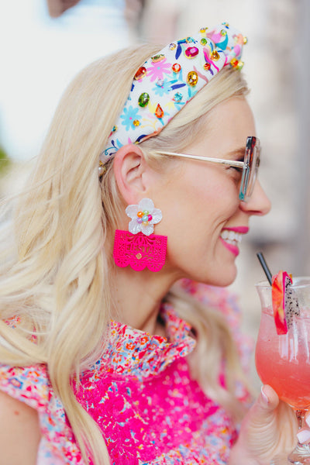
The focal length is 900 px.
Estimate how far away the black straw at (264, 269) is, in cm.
82.6
